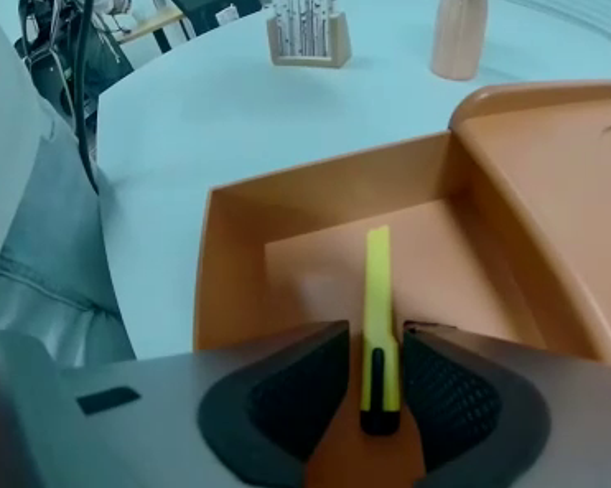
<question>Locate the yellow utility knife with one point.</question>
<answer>(377, 328)</answer>
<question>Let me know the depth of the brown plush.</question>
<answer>Not in this picture</answer>
